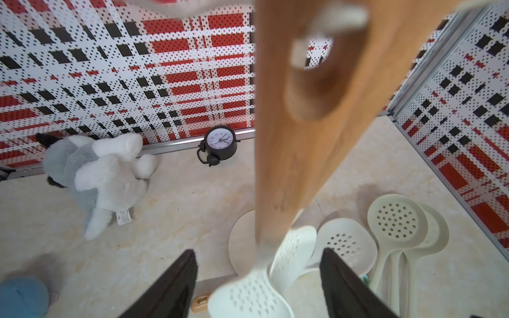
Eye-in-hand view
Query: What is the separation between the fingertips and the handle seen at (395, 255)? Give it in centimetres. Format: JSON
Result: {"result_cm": 41}
